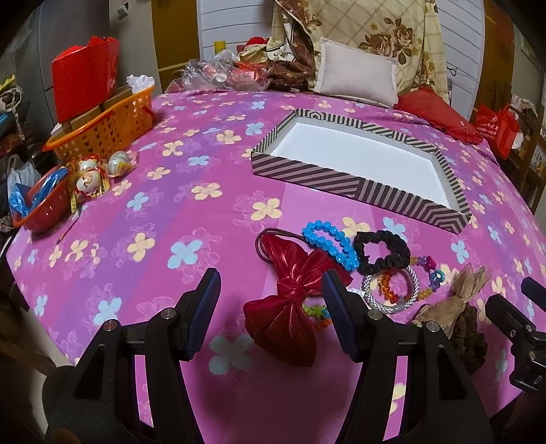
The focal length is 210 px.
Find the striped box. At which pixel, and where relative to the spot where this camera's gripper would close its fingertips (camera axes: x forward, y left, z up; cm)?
(362, 161), offset (19.7, -15.9, 14.2)

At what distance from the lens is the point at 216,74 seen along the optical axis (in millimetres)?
765

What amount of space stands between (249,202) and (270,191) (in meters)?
0.033

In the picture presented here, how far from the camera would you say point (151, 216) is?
0.245 m

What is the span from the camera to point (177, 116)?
506 millimetres

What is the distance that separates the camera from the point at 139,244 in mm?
215

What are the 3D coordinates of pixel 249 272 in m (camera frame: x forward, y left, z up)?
(0.194, 0.019, -0.046)

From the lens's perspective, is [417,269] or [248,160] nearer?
[417,269]

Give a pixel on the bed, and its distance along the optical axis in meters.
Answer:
(164, 219), 0.241 meters

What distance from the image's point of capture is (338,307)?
0.088 meters

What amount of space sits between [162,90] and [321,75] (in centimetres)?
106.5

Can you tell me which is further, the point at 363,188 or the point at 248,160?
the point at 248,160

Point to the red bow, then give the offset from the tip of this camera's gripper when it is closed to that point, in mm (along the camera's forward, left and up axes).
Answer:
(290, 301), offset (14, -15, -21)

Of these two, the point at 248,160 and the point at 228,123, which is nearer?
the point at 248,160

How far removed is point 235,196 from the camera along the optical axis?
0.873ft

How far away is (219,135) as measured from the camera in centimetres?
36.9

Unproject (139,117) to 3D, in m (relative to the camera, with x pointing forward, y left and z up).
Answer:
(0.408, 0.331, 0.268)

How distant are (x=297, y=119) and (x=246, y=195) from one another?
0.263 meters

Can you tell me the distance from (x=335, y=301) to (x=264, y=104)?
0.577m

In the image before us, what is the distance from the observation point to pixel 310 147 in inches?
13.90
